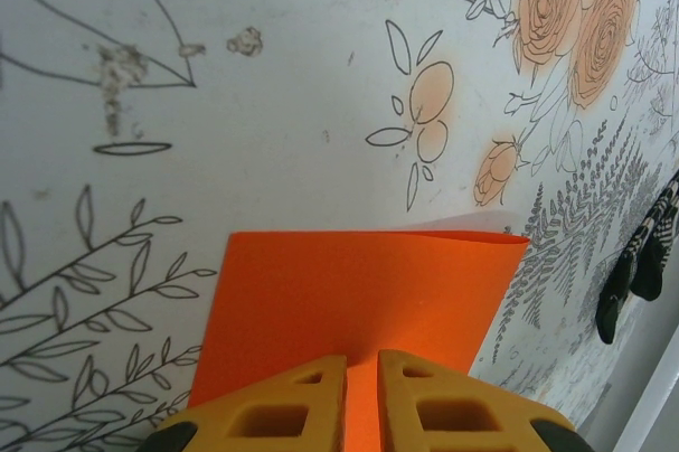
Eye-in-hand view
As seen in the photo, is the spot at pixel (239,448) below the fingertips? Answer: Yes.
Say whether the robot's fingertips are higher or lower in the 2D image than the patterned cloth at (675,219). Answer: The robot's fingertips are lower in the 2D image.
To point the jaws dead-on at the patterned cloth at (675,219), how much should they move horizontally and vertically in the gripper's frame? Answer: The gripper should go 22.9 cm right and 7.1 cm down.
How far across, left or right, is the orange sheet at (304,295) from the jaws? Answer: From here, 1.0 cm left.
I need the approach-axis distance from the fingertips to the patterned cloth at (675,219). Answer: 21.6 cm along the approach axis.
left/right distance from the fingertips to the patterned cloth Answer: 22.9 cm right.
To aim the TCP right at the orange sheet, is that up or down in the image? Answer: That's a move up.
